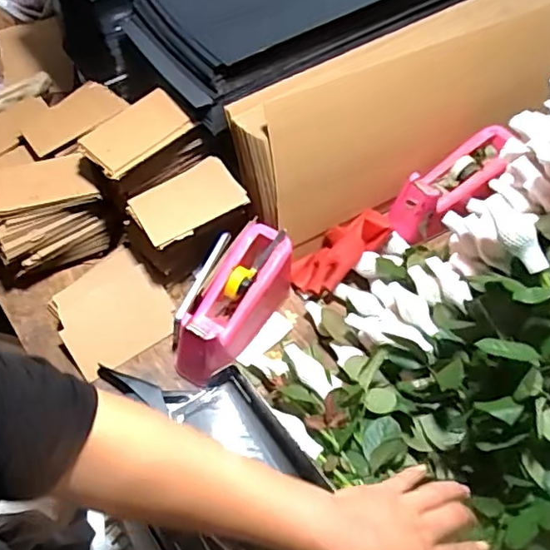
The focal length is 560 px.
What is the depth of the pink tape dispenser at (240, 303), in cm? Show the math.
Opposite edges: (287, 236), (176, 372)
True size ≈ 22.8 cm
Size in the image = sqrt((287 - 176)^2 + (372 - 236)^2) = 176 px
Distance from the camera = focal length * true size / size in the image = 560 * 22.8 / 176 = 72.5 cm
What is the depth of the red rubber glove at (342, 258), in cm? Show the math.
Opposite edges: (297, 291), (383, 214)
True size ≈ 16.1 cm
Size in the image = sqrt((383 - 297)^2 + (291 - 214)^2) = 115 px
Distance from the camera = focal length * true size / size in the image = 560 * 16.1 / 115 = 78.4 cm
